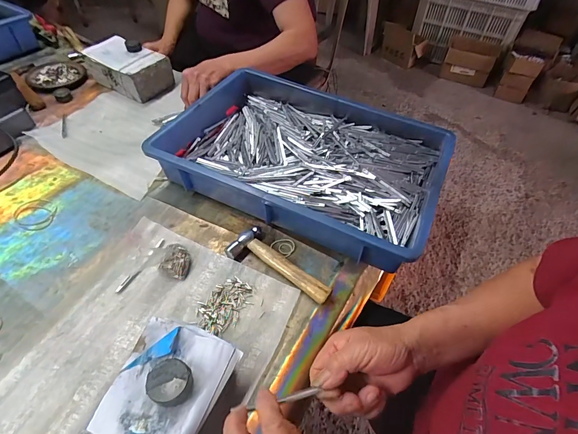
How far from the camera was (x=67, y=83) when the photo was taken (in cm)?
70.4

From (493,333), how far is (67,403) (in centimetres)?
43.2

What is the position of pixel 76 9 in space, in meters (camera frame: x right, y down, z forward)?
(-1.185, -1.163, 1.903)

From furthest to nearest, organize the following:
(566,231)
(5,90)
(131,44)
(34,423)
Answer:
1. (566,231)
2. (131,44)
3. (5,90)
4. (34,423)

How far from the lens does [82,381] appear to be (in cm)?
35.7

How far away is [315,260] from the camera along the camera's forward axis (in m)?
0.47

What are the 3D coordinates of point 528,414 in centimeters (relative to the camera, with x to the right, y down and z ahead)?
(16.0, 13.2, 20.7)

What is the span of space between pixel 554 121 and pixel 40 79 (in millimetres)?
1810

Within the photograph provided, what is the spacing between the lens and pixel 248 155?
1.856ft

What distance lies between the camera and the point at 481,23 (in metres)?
1.44

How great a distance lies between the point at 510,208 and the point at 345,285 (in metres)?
1.02

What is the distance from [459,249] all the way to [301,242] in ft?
2.63

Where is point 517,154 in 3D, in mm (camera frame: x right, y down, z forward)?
(947, -258, 1287)

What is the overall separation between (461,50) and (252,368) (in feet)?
5.71

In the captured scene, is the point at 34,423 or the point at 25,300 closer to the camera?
the point at 34,423

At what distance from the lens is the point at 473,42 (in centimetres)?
149.7

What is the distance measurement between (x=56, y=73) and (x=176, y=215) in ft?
1.60

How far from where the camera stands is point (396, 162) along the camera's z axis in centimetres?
52.0

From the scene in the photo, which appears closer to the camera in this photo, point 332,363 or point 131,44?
point 332,363

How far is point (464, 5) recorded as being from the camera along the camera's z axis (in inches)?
55.75

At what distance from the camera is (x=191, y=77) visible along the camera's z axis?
0.60 metres

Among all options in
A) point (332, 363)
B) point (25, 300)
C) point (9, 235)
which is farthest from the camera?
point (9, 235)
